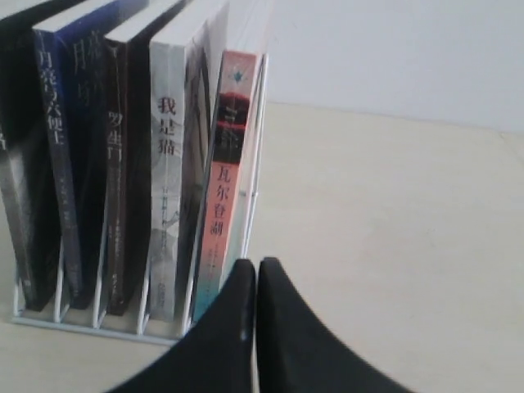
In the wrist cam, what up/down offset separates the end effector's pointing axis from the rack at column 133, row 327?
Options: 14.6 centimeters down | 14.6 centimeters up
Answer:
14.6 centimeters down
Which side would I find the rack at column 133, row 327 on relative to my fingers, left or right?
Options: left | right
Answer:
left
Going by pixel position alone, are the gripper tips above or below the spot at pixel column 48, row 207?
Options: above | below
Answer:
below
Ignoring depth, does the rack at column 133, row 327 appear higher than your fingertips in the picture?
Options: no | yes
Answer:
no
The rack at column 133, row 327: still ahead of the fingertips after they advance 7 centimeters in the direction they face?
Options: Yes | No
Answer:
Yes
